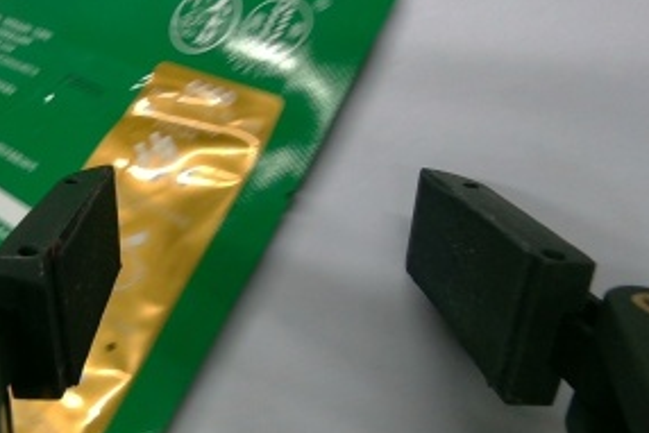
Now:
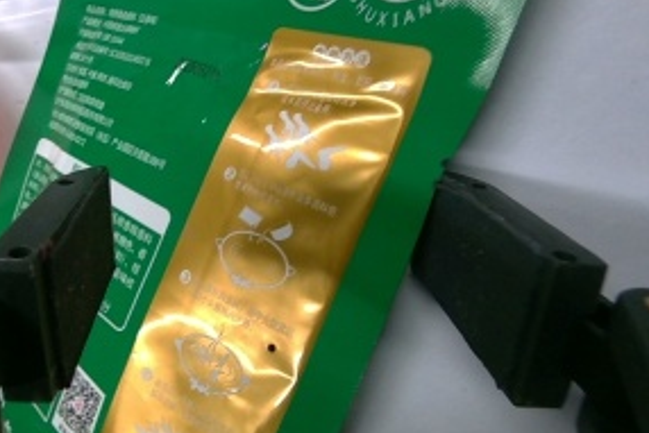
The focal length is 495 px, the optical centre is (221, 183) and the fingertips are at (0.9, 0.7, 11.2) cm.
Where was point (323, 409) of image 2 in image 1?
[153, 406]
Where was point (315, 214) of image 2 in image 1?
[168, 225]
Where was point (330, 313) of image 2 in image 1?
[172, 314]
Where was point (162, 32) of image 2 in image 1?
[53, 48]
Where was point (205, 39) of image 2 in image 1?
[94, 60]
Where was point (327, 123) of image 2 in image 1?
[192, 148]
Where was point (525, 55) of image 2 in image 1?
[351, 119]
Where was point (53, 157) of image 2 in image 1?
out of view
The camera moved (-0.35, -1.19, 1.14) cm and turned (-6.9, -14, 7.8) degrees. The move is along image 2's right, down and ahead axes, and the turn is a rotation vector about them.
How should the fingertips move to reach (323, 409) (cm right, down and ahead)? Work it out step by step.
Match in image 1: (153, 406)
Lens distortion: small
Without the rotation = (153, 406) rotated by (6.9, 14, -7.8) degrees = (300, 337)
Parallax in y = 337 - 409 = -72 px
Pixels from centre = 337 - 183 = 154 px
Depth = (focal length * move down - pixels from centre * move ahead) / parallax = (495 * (-1.19) - 154 * 1.14) / (-72) = (-589.05 - 175.56) / (-72) = -764.61 / (-72) = 10.6 cm
Right of the camera = (x - centre x) * depth / focal length = (323 - 221) * 10.6 / 495 = 2.2 cm
Down from the camera = (y - centre y) * depth / focal length = (409 - 183) * 10.6 / 495 = 4.8 cm
From the fingertips = (right, down, depth) - fingertips = (2.2, 4.8, 10.6) - (0.9, 0.7, 11.2) = (1.3, 4.1, -0.6) cm
Between the fingers? no
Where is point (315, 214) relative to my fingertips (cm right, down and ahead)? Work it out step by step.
Match in image 1: (168, 225)
Lens distortion: small
Without the rotation = (168, 225) rotated by (6.9, 14, -7.8) degrees = (291, 164)
Parallax in y = 164 - 214 = -50 px
Pixels from centre = 164 - 183 = -19 px
Depth = (focal length * move down - pixels from centre * move ahead) / parallax = (495 * (-1.19) - (-19) * 1.14) / (-50) = (-589.05 - (-21.66)) / (-50) = -567.39 / (-50) = 11.3 cm
Right of the camera = (x - centre x) * depth / focal length = (315 - 221) * 11.3 / 495 = 2.1 cm
Down from the camera = (y - centre y) * depth / focal length = (214 - 183) * 11.3 / 495 = 0.7 cm
From the fingertips = (right, down, depth) - fingertips = (2.1, 0.7, 11.3) - (0.9, 0.7, 11.2) = (1.2, 0.0, 0.1) cm
Between the fingers? yes
